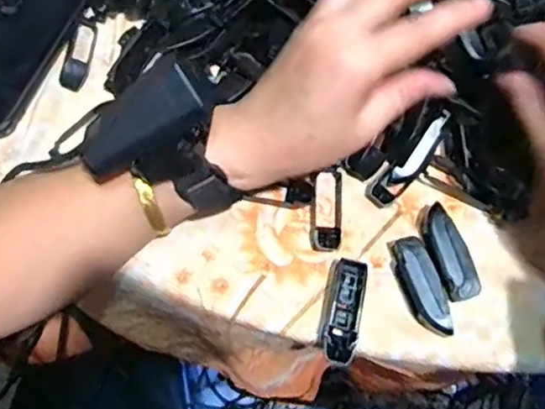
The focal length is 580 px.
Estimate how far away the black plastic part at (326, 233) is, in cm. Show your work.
Edge pixels: (327, 169), (325, 252)
True size ≈ 5.1 cm
Size in the image = sqrt((327 - 325)^2 + (252 - 169)^2) = 83 px
Depth = focal length * true size / size in the image = 580 * 5.1 / 83 = 35.6 cm
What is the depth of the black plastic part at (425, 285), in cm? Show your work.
Edge pixels: (401, 238), (445, 335)
True size ≈ 6.1 cm
Size in the image = sqrt((445 - 401)^2 + (335 - 238)^2) = 107 px
Depth = focal length * true size / size in the image = 580 * 6.1 / 107 = 33.1 cm
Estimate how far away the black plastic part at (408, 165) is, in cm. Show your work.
Edge pixels: (449, 117), (368, 199)
True size ≈ 7.1 cm
Size in the image = sqrt((449 - 368)^2 + (199 - 117)^2) = 115 px
Depth = focal length * true size / size in the image = 580 * 7.1 / 115 = 35.8 cm
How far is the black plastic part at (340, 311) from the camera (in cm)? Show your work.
Edge pixels: (350, 260), (333, 365)
True size ≈ 6.0 cm
Size in the image = sqrt((350 - 333)^2 + (365 - 260)^2) = 106 px
Depth = focal length * true size / size in the image = 580 * 6.0 / 106 = 32.8 cm
